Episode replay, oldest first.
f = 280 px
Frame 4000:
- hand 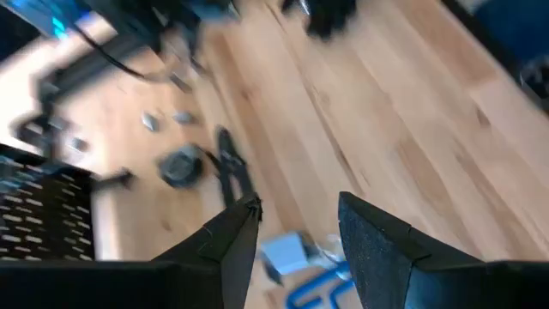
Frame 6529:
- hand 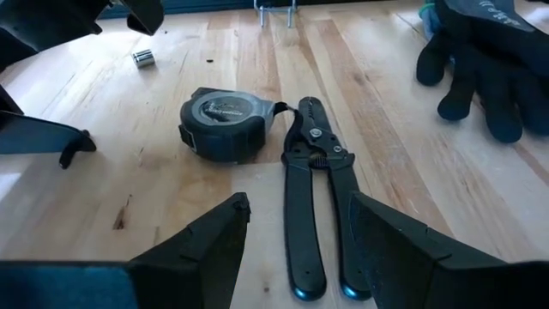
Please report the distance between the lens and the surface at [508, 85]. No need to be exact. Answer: 9 inches
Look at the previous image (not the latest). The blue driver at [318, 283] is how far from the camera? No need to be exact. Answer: 13 inches
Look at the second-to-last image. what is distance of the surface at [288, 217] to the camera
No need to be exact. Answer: 15 inches
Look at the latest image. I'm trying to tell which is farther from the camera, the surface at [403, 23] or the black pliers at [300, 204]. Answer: The surface at [403, 23]
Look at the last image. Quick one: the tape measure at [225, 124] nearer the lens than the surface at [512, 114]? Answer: Yep
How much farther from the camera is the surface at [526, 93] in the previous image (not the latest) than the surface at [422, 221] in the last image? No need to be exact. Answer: 7 inches
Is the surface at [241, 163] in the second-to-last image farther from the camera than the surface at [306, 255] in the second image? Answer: Yep
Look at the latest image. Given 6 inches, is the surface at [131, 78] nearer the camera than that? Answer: Nope
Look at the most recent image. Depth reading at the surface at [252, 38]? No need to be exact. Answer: 14 inches
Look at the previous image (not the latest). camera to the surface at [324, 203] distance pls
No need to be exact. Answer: 15 inches
